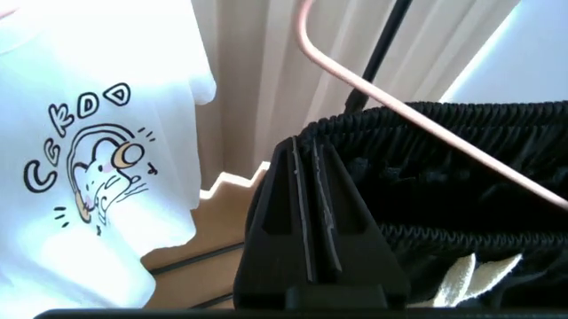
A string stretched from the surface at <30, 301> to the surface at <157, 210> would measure 28.7cm.
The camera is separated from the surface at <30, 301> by 33.8cm.
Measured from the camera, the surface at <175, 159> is 58.4cm away.
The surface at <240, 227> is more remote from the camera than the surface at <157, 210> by 56.9cm.
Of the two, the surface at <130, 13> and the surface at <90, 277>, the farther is the surface at <90, 277>.
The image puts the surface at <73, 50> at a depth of 31.0cm.
